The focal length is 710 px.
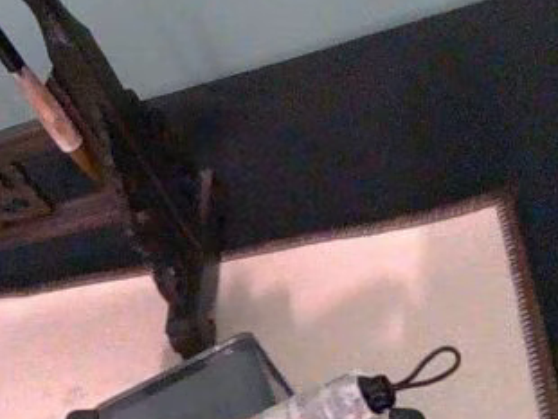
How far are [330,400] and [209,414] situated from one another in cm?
6.8

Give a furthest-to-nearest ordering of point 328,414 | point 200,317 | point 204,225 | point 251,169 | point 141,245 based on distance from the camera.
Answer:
point 251,169 → point 204,225 → point 200,317 → point 141,245 → point 328,414

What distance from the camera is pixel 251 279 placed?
1.058 ft

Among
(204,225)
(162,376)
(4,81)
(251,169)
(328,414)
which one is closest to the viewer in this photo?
(328,414)

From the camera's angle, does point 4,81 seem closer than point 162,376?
No

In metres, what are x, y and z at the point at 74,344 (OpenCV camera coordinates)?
(-0.099, 0.065, 0.334)

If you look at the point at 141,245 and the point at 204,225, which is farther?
the point at 204,225

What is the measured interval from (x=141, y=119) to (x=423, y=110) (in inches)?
5.79

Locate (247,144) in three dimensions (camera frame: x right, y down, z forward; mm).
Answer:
(-18, -36, 392)

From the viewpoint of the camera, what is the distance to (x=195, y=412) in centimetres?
22.9

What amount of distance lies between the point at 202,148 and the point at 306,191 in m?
0.08

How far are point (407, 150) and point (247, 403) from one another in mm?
166

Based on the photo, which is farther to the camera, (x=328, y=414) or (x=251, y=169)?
(x=251, y=169)

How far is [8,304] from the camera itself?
37.1cm

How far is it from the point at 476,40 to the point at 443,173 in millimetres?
93

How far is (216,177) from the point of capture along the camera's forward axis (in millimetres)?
362

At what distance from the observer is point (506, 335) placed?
26.1 centimetres

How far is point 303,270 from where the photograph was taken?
31.4 centimetres

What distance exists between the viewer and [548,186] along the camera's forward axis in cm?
30.3

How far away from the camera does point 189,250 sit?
0.31 metres

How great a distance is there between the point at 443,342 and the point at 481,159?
0.10 m

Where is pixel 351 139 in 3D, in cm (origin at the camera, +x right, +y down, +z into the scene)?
(3.6, -3.6, 36.5)

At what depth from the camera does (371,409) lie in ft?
0.55
